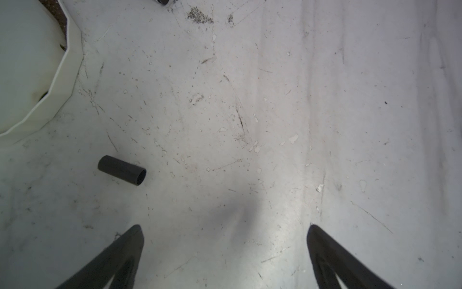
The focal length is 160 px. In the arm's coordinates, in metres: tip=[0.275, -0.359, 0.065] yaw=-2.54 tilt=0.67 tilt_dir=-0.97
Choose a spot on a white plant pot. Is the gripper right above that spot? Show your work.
White plant pot: at (39, 69)
Spot straight below the gripper: (224, 218)
Offset right in the image ≈ -0.141 m
Offset up in the image ≈ 0.107 m
Image right, in the arm's axes = (cos(yaw), sin(yaw)) = (cos(-2.54), sin(-2.54)) = (-0.824, -0.566)
Image up, in the arm's axes = (-sin(yaw), cos(yaw)) = (0.566, -0.824)
Move = offset right × image right + offset up × image up = -0.141 × (-0.824, -0.566) + 0.107 × (0.566, -0.824) = (0.177, -0.008) m
Goal = tip + move = (0.275, -0.359) + (0.177, -0.008) = (0.452, -0.367) m
Distance to move = √(0.177² + (-0.008)²) = 0.177 m
Lined up (within 0.02 m)? 0.177 ≥ 0.02, so no
